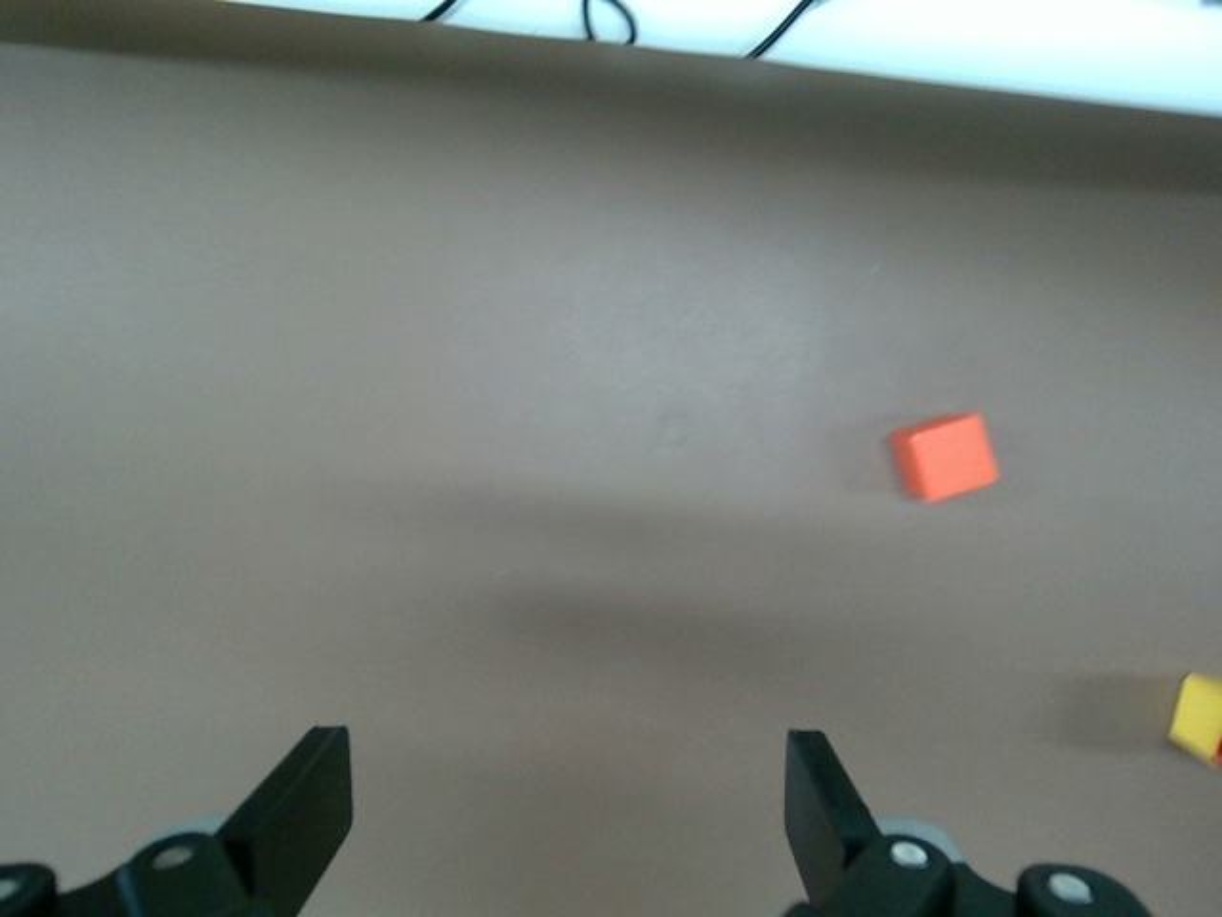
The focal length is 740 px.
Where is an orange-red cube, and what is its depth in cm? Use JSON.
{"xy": [944, 461], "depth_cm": 51.2}
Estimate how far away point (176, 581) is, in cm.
60.8
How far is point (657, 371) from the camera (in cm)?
56.4
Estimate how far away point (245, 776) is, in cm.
62.1
